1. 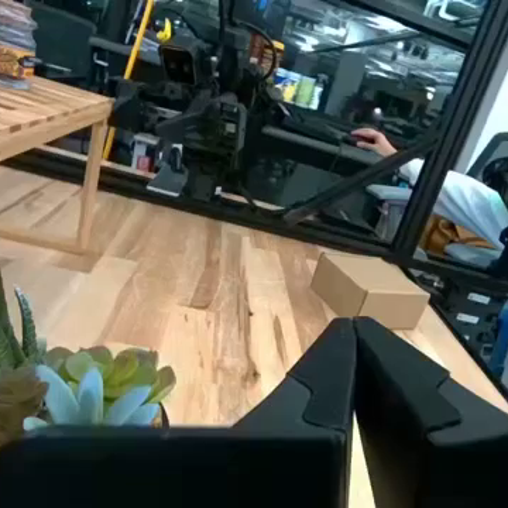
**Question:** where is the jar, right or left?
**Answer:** left

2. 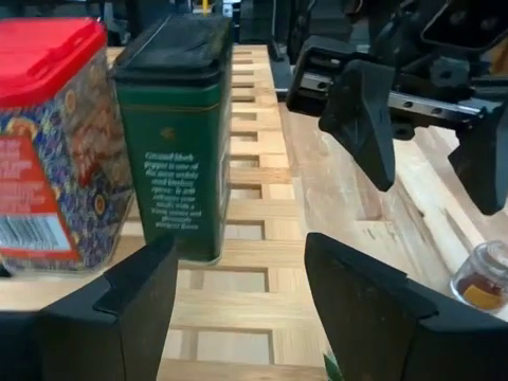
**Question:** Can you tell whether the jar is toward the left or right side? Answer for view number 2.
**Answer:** right

